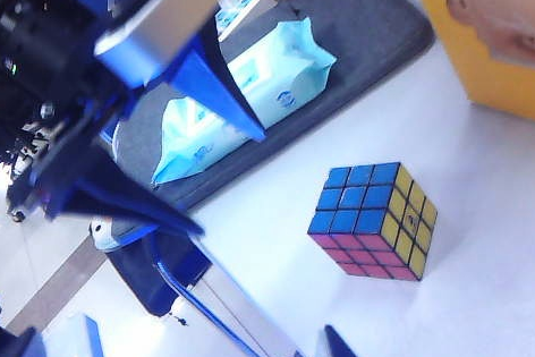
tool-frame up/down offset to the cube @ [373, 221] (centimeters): down 13.6
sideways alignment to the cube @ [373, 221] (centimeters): right 9.6
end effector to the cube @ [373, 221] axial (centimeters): 18.9
